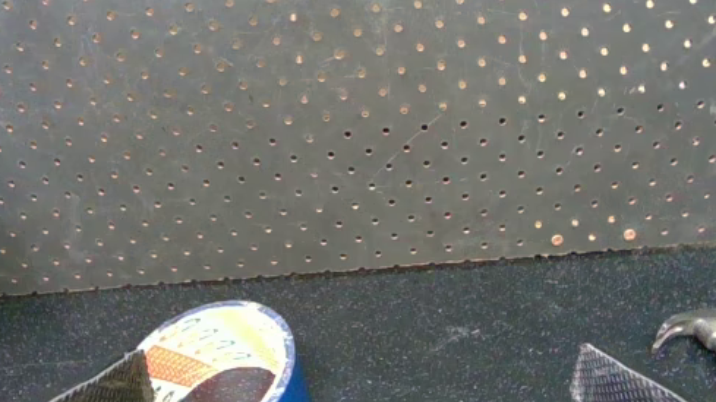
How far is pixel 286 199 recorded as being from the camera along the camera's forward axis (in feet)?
1.116

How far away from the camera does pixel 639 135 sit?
1.023 ft

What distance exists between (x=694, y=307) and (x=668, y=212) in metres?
0.070

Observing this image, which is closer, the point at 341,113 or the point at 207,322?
the point at 207,322

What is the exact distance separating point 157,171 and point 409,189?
0.581ft

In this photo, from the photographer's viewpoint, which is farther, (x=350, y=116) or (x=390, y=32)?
(x=350, y=116)

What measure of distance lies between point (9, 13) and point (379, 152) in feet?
0.828

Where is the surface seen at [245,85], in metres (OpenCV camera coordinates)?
(-0.073, -0.075, 0.313)

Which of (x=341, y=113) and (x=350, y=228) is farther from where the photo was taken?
(x=350, y=228)

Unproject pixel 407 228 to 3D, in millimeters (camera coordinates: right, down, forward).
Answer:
(36, 20, 344)

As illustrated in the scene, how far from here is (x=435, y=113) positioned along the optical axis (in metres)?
0.313

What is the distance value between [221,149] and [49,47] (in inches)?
4.98

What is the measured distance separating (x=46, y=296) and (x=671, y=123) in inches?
18.53

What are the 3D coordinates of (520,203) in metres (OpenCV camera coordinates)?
(0.113, 0.002, 0.333)

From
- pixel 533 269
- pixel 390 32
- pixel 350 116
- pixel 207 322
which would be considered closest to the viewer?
pixel 207 322

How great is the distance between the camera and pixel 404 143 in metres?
0.321

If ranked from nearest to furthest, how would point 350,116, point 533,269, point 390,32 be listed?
point 390,32 < point 350,116 < point 533,269

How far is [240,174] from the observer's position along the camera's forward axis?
13.22 inches

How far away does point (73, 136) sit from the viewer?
33.2cm

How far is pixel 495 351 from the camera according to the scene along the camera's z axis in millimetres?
280

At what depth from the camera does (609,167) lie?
0.320m

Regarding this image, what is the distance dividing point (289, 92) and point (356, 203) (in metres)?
0.088

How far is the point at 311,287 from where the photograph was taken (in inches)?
13.78
